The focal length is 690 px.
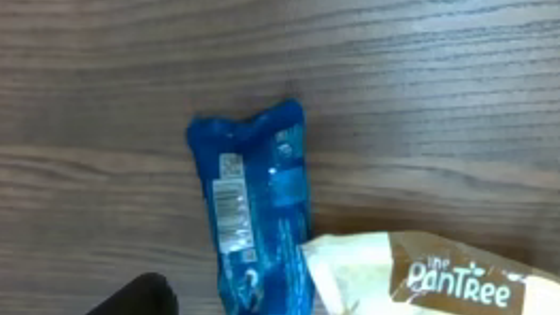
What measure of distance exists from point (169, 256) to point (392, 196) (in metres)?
0.125

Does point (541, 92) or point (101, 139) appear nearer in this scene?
point (541, 92)

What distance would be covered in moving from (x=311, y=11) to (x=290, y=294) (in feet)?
0.479

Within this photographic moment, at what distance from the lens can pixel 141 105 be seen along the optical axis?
38.6 centimetres

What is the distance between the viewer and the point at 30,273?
41.1 cm

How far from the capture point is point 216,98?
382 mm

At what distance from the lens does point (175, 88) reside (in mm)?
383

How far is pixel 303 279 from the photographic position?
36.6 centimetres

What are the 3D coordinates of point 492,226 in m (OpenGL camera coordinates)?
(0.120, -0.040, -0.383)

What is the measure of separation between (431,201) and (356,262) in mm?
57

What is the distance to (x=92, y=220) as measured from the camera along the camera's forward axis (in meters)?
0.402

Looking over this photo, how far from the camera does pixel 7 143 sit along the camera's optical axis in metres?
0.397

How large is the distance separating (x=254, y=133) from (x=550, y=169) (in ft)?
0.540

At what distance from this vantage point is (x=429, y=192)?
38.2cm

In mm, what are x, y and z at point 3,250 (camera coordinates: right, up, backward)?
(-142, -47, -409)

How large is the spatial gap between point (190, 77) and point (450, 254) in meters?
0.164

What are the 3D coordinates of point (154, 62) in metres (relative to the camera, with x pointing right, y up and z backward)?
(-0.064, 0.051, -0.381)

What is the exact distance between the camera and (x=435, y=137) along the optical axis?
1.231ft

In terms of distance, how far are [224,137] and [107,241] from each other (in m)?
0.089
